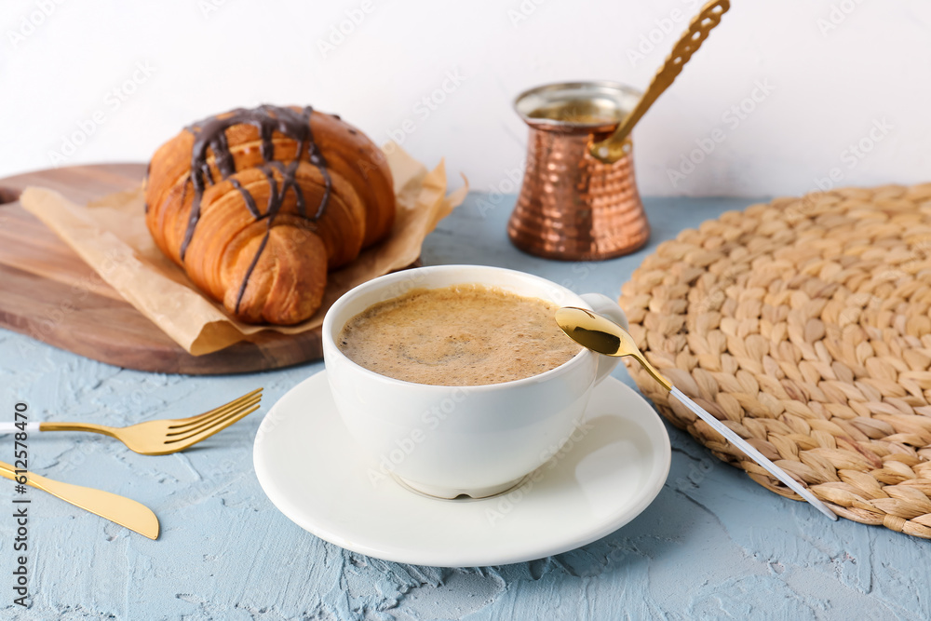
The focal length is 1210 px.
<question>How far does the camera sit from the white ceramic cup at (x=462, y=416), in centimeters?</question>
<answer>40.2</answer>
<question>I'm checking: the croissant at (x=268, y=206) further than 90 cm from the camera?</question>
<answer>no</answer>
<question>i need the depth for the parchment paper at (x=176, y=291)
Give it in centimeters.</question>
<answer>58.1</answer>
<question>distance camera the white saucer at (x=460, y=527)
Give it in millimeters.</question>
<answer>412</answer>
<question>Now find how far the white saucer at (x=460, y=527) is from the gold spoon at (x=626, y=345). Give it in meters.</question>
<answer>0.088</answer>
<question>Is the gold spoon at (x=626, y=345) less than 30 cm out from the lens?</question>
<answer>no</answer>
